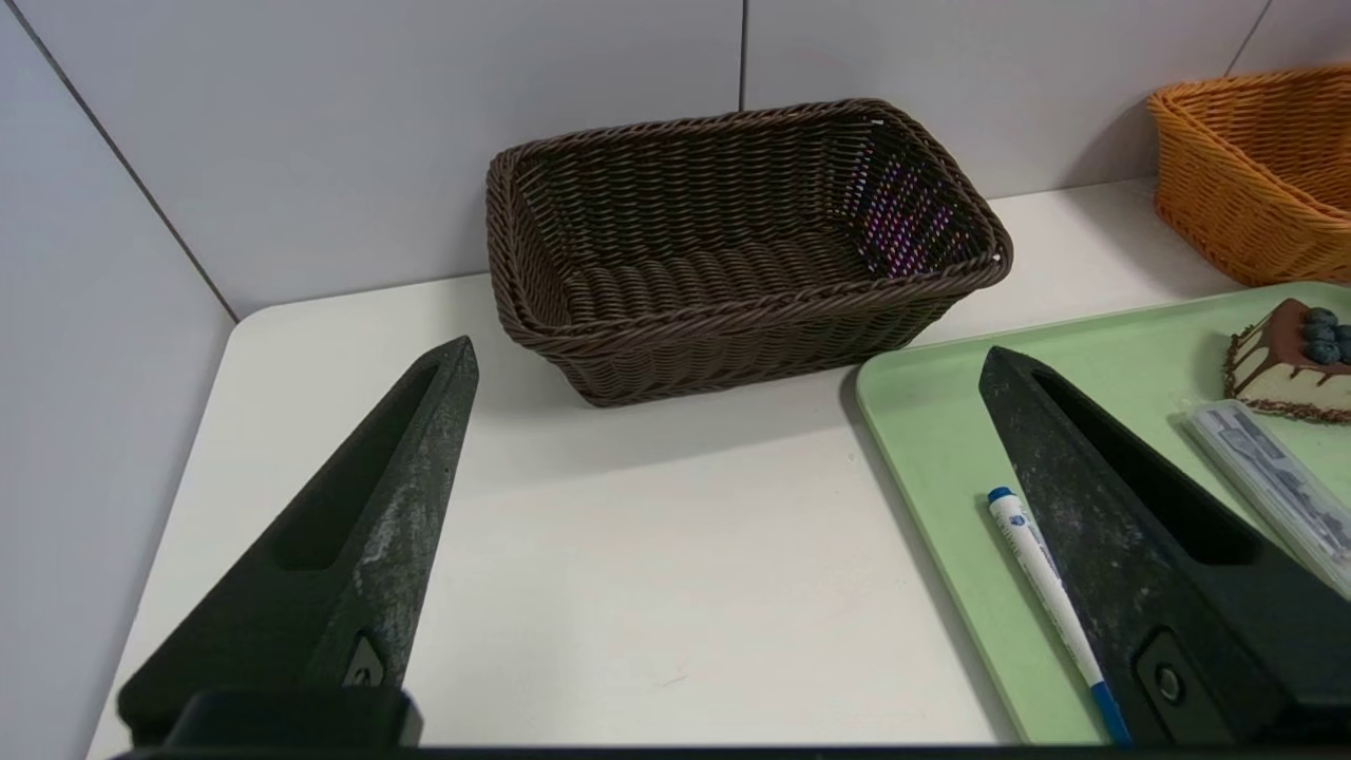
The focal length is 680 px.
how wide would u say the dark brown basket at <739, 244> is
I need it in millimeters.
192 mm
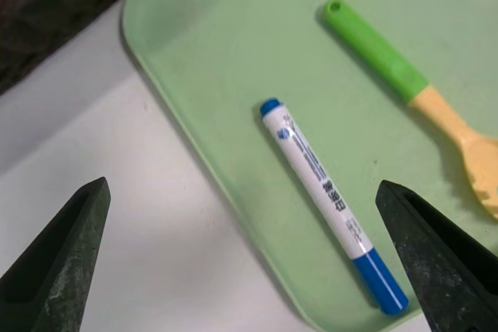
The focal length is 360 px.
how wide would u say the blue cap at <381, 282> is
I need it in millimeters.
16 mm
